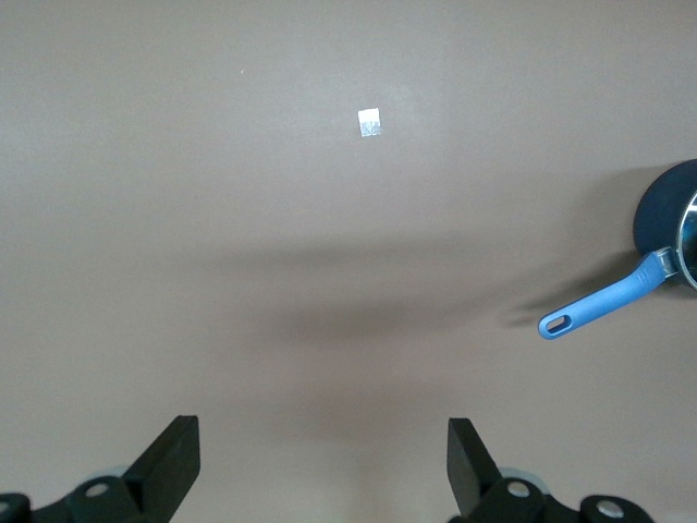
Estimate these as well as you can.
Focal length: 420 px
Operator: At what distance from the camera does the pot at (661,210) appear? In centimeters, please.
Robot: 49.3 cm, roughly.
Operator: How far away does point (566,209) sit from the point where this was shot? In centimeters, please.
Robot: It's about 53.4 cm away.
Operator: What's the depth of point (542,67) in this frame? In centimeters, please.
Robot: Point (542,67) sits about 49.1 cm away.
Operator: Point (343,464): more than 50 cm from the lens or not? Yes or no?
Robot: yes
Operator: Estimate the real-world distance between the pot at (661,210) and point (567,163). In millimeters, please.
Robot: approx 118 mm
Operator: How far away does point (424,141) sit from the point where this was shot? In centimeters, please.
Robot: About 51.2 cm from the camera.
